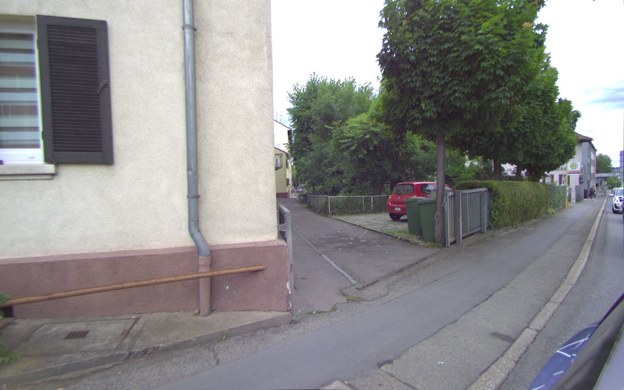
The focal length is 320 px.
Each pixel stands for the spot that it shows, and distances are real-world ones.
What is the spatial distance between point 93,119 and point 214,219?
1.43 metres

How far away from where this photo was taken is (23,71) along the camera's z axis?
10.5ft

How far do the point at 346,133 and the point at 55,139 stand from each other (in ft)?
52.5

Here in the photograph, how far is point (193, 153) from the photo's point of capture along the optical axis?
317cm

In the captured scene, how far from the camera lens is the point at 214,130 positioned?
11.0ft

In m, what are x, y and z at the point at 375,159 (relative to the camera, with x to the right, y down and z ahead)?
(3.89, -1.75, 18.60)

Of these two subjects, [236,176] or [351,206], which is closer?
[236,176]

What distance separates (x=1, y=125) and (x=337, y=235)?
801 cm

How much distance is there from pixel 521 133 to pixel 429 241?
4.48 metres

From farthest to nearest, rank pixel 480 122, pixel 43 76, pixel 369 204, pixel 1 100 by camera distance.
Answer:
pixel 369 204 > pixel 480 122 > pixel 1 100 > pixel 43 76

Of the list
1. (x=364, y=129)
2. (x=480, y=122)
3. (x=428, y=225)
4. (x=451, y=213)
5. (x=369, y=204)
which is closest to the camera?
(x=480, y=122)

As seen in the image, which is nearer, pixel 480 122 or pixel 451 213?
pixel 480 122

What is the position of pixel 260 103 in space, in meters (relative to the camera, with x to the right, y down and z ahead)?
(-0.50, -0.89, 3.40)

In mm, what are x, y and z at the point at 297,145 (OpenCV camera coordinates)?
(-1416, -5911, 43146)

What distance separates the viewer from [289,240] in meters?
9.14

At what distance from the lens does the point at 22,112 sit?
126 inches

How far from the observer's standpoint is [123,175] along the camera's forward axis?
3.19 meters

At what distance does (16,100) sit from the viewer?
3.23 meters

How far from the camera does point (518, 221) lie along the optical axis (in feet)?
37.6

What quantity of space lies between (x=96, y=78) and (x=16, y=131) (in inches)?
40.7

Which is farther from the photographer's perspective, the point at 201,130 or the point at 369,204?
the point at 369,204

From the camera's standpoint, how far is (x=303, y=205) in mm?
27479

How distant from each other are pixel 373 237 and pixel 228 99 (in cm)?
684
